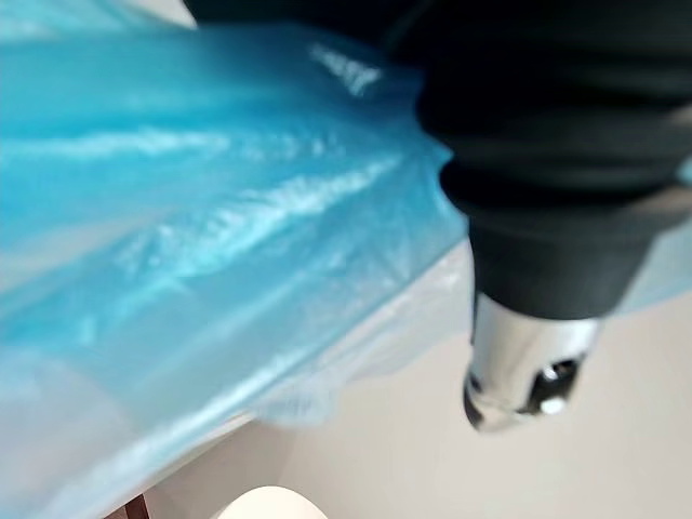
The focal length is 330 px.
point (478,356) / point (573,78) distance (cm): 10.1
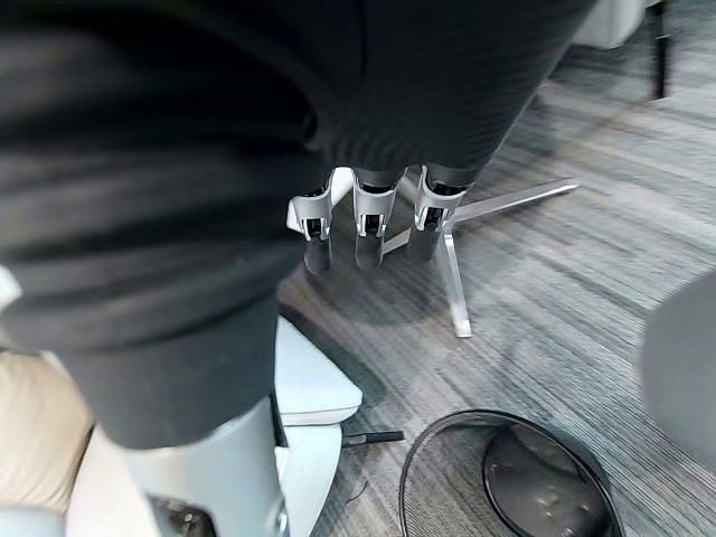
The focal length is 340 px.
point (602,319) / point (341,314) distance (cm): 54.9
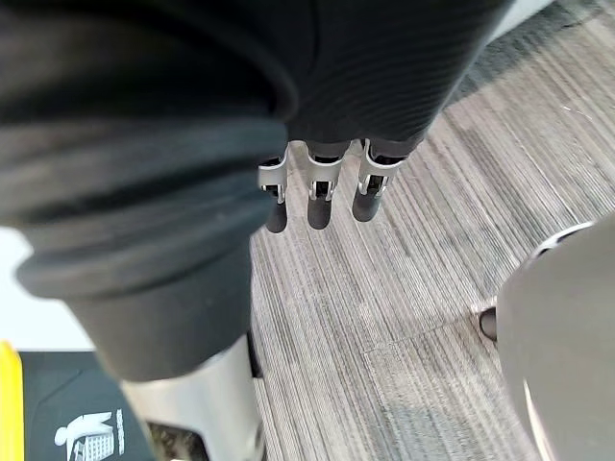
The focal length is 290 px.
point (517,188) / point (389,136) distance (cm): 55.9
